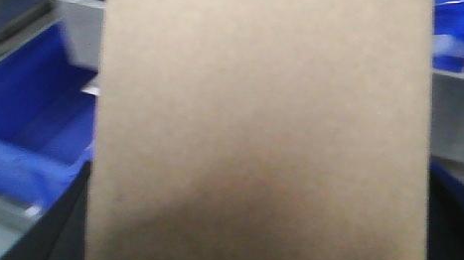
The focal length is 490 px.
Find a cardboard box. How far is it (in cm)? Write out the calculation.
Pixel: (264, 65)
Opposite edges: (101, 69), (430, 79)
Size in the image = sqrt((430 - 101)^2 + (79 - 69)^2) = 329 px
Actual size ≈ 5.5 cm
Depth = focal length * actual size / size in the image = 490 * 5.5 / 329 = 8.2 cm
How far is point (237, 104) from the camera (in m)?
0.079
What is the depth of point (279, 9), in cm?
7.9
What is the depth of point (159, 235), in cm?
7.9
